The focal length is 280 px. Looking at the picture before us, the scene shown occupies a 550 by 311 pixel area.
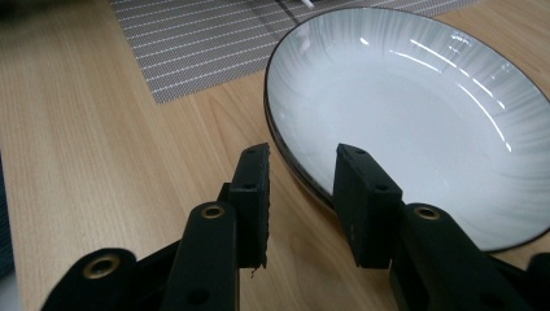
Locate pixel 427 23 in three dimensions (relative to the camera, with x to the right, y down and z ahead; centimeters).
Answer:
(11.5, -9.9, 21.0)

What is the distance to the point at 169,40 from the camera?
0.742ft

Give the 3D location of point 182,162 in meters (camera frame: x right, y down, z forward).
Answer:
(-0.056, 0.004, 0.172)

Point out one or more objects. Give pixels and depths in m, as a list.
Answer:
- plate (414, 110): 0.199 m

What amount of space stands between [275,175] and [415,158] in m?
0.089

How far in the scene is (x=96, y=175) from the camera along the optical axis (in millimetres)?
162

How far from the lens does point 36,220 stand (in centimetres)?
14.6

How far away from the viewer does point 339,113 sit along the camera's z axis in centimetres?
19.0

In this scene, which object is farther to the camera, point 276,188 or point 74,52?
point 74,52

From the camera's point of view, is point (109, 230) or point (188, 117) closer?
point (109, 230)

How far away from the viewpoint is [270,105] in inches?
5.97

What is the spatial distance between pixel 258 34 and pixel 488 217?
0.209 m

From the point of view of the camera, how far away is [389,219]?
0.076m

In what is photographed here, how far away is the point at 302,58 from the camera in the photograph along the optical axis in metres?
0.192

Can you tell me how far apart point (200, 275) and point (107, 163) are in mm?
144

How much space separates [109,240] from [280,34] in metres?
0.202

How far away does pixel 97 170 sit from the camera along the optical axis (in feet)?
0.538

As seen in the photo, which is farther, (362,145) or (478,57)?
(478,57)
